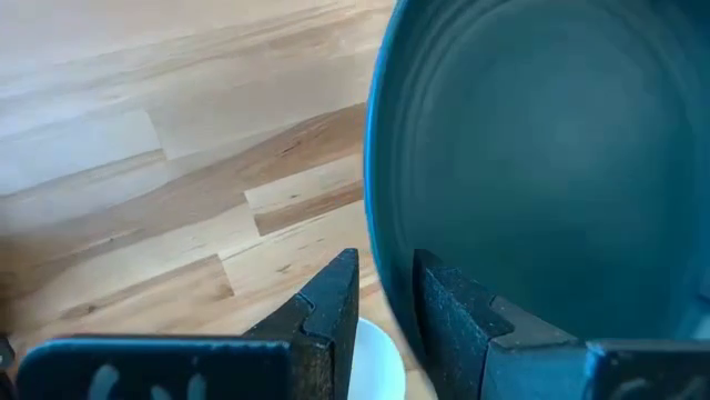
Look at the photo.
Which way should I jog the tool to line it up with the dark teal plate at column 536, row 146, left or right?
right

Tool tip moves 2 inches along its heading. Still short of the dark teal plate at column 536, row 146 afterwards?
nope

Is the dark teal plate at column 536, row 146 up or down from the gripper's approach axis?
up

